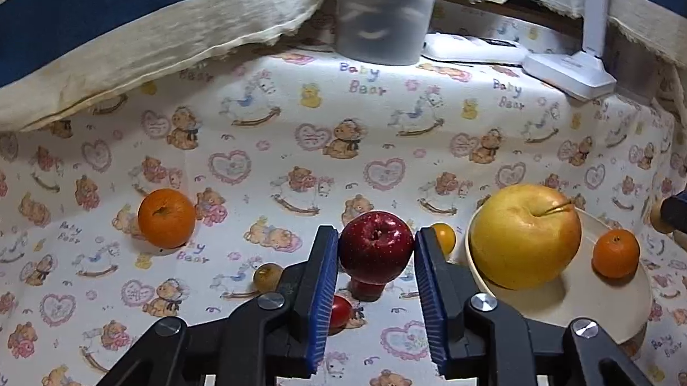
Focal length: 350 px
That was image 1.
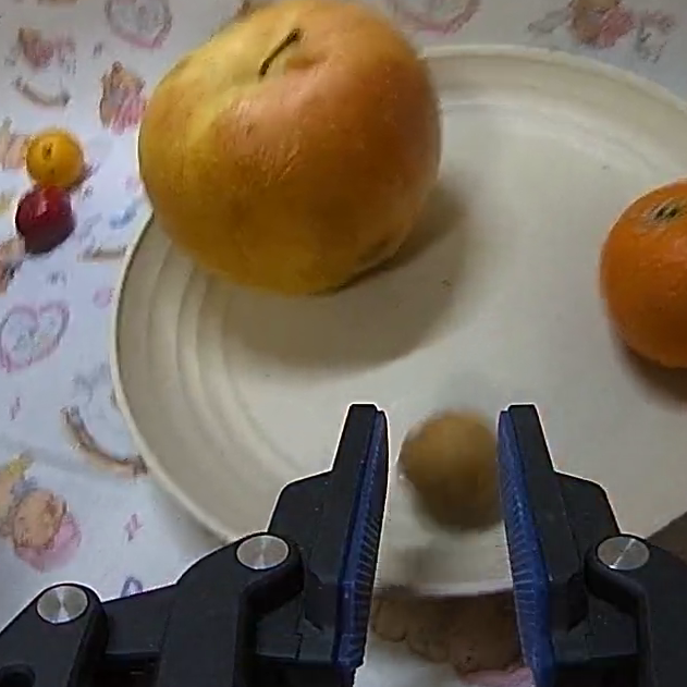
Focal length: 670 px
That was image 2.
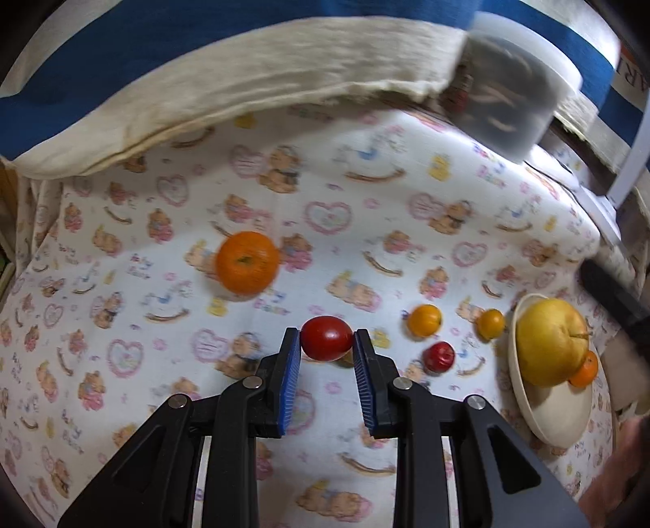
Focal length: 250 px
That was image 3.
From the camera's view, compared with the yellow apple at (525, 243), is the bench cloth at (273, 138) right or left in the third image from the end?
Left.
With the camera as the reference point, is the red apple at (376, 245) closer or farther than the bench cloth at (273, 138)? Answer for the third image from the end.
Closer.
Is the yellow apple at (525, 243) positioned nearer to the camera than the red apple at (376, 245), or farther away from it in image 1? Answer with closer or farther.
Farther.
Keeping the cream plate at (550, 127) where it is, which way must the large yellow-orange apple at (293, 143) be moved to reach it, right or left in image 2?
Right.
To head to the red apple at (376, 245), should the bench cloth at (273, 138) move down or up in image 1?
Down.
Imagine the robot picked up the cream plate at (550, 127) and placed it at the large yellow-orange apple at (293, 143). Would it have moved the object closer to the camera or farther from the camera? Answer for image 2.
Closer.
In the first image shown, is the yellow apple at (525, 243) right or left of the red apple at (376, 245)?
Right.
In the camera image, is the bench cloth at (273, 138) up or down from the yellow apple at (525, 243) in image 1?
Up.
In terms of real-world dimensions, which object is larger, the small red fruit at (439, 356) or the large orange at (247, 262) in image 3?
The large orange.
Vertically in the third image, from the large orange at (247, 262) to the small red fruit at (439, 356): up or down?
Down.
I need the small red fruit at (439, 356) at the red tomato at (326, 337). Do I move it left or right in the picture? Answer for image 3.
Left.
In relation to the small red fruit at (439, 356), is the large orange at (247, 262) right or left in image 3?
Left.
